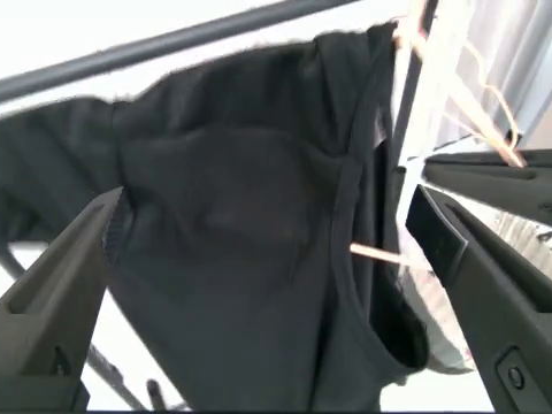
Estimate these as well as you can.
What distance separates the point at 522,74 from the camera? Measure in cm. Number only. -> 183.9
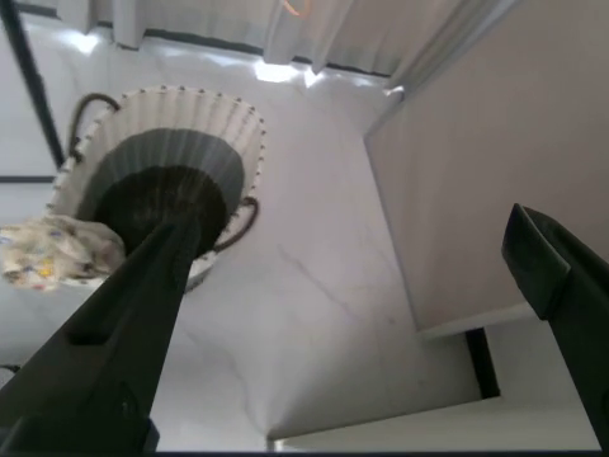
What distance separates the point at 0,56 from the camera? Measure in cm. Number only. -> 122.6
